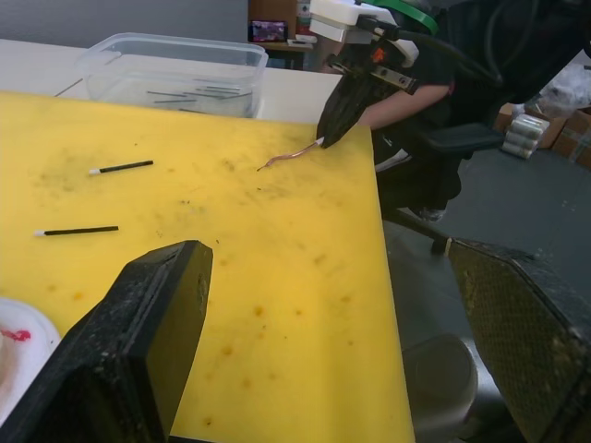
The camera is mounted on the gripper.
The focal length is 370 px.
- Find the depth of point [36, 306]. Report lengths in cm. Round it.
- 20 cm.
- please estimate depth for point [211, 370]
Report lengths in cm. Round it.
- 18 cm.
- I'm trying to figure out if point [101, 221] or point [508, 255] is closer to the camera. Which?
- Point [508, 255].
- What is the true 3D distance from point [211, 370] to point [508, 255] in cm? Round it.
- 15 cm.
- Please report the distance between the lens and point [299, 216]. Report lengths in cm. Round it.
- 28 cm.
